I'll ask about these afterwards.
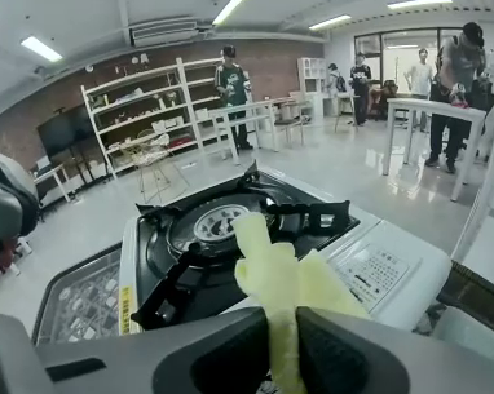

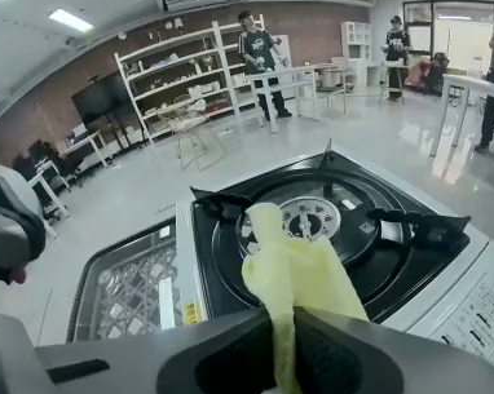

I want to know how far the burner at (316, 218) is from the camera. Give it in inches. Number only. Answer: 7.1
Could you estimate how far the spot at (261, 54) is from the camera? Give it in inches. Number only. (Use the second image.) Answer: 98.5
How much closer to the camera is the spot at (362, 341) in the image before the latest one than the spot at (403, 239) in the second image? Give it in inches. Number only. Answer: 2.8
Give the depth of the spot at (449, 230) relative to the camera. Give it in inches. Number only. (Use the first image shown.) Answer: 33.5
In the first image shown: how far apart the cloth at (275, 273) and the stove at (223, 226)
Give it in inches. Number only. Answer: 5.5
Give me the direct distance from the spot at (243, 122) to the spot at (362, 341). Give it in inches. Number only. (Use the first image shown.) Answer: 117.0
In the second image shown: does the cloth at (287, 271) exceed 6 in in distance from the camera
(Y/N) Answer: N
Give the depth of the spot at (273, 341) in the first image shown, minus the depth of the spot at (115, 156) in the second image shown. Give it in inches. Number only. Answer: -168.1
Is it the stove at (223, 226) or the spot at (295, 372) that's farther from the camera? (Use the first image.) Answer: stove at (223, 226)
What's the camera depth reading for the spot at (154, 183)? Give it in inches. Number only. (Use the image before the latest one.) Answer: 115.2
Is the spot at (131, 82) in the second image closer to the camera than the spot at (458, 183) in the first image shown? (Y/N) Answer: N
